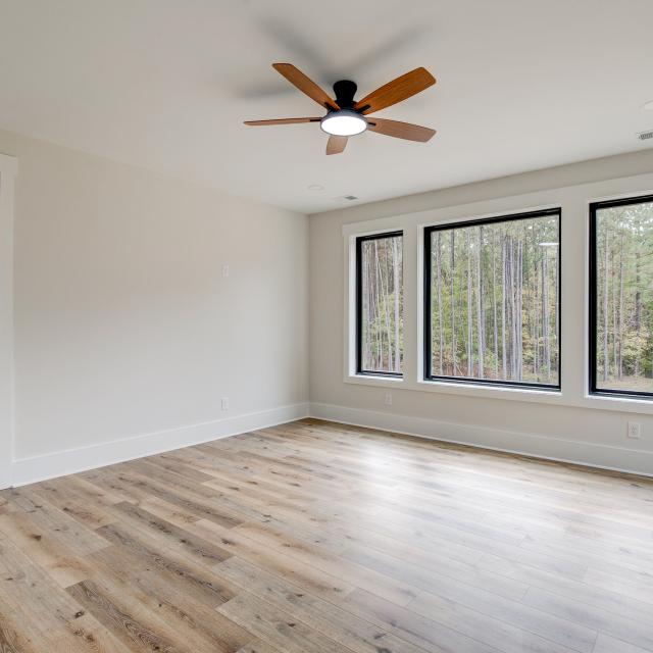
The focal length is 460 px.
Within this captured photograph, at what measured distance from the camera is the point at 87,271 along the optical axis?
380 cm

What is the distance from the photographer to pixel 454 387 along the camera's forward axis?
4.66m

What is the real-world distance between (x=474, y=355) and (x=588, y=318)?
111 centimetres

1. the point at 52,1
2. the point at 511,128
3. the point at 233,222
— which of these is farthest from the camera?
the point at 233,222

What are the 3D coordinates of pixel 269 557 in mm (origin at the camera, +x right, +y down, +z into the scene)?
(-292, 1192, 2385)

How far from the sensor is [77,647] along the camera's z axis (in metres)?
1.73

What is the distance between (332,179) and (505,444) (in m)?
2.99

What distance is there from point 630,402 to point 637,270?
1.08 metres

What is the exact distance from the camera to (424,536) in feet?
8.61

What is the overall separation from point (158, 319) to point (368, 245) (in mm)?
2577

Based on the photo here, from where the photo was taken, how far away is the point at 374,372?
547 cm

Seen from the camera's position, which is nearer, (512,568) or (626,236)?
(512,568)

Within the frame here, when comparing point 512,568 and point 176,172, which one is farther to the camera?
point 176,172

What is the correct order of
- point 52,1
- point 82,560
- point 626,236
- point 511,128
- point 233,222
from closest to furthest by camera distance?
1. point 52,1
2. point 82,560
3. point 511,128
4. point 626,236
5. point 233,222

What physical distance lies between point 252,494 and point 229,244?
271 cm

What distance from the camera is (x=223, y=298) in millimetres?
4895

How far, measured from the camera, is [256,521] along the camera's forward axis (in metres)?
2.81

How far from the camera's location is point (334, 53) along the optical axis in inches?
92.5

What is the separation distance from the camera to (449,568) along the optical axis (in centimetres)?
228

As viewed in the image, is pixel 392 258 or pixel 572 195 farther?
pixel 392 258

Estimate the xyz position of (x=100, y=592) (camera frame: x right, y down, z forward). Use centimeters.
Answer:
(-101, 119, 207)

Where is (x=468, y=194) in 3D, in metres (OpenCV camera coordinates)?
(1.41, -1.31, 4.59)

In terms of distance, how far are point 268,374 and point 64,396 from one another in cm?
223
